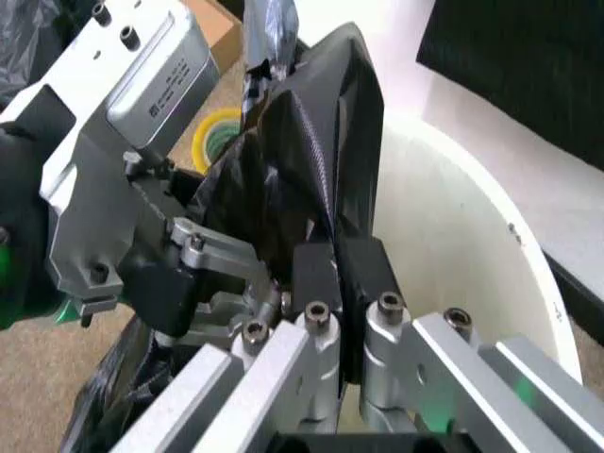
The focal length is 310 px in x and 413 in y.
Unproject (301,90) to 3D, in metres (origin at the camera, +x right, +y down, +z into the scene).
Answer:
(0.001, -0.046, 0.137)

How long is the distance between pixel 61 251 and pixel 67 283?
0.034ft

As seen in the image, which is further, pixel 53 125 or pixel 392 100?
pixel 392 100

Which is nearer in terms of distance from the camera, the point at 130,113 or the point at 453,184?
the point at 130,113

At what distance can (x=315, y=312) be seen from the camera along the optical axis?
90mm

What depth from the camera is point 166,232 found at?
0.466ft

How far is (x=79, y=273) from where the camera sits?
0.385 feet

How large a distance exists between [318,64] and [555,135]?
0.994ft

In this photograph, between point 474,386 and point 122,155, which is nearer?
point 474,386

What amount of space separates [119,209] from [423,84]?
452 mm

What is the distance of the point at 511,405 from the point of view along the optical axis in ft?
0.20

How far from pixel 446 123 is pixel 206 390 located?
1.613 feet

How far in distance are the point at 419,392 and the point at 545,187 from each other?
46.3 centimetres

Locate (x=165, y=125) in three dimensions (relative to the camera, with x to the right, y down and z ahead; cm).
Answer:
(-5.8, -3.3, 13.2)

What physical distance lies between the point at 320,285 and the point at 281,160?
0.06 meters

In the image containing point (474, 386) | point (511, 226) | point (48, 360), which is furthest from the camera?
point (48, 360)

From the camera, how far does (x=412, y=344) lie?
7.9 centimetres

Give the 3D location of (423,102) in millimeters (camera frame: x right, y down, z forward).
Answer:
(192, -148, 477)

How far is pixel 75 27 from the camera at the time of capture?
498 millimetres

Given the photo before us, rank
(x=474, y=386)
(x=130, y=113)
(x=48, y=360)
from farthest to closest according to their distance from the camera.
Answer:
(x=48, y=360), (x=130, y=113), (x=474, y=386)

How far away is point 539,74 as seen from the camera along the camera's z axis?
0.29 m

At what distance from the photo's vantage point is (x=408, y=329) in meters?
0.08

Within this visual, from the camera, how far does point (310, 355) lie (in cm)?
8.0
